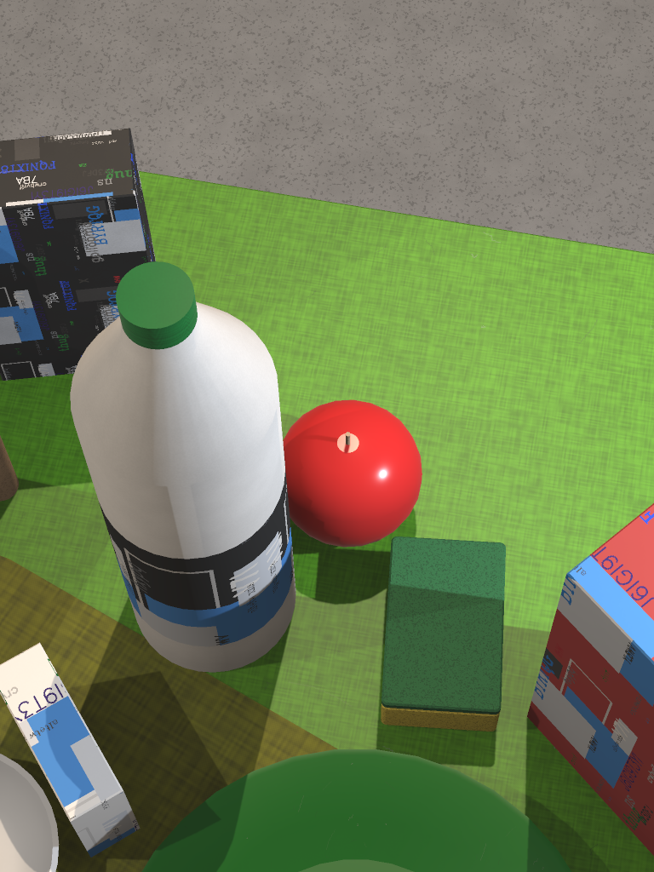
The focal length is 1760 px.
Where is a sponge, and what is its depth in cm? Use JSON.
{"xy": [444, 633], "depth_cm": 90.3}
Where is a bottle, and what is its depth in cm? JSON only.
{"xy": [189, 471], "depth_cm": 72.1}
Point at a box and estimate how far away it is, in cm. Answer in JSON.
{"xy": [65, 245], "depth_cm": 89.7}
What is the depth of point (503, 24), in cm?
225.3
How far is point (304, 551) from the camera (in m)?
0.964
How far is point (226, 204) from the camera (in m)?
1.067
